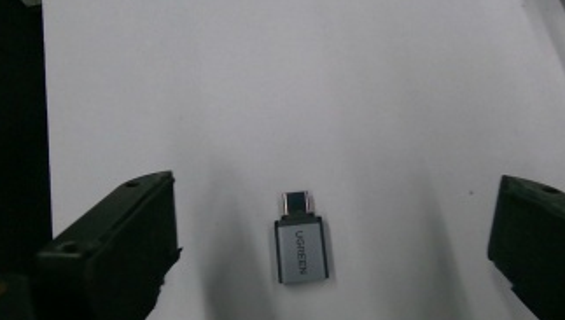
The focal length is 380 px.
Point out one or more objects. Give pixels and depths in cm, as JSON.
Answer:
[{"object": "USB adapter", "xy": [299, 247], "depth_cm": 10.9}, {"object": "white tabletop", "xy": [319, 84], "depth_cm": 13.1}]

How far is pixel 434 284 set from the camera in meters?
0.111

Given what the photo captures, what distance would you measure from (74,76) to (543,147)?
0.531 feet

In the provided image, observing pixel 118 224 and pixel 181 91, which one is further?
pixel 181 91

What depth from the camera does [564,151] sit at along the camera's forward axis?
0.392 feet

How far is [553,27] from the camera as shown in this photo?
131mm

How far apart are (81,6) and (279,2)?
0.074 meters

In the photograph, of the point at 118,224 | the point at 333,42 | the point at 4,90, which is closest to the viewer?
the point at 118,224

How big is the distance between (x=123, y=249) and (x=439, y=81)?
0.363 feet

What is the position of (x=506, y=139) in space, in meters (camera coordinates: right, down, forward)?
(0.073, -0.007, 0.122)

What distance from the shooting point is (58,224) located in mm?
123

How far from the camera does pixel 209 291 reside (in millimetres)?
115

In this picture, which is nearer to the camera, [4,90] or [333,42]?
[333,42]

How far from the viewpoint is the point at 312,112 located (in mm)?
128

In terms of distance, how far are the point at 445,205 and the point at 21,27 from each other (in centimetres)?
21.7

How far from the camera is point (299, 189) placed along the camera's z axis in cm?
12.2

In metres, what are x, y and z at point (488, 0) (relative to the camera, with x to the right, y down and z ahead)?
(0.075, -0.058, 0.136)

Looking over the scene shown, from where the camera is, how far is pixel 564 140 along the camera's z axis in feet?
0.395
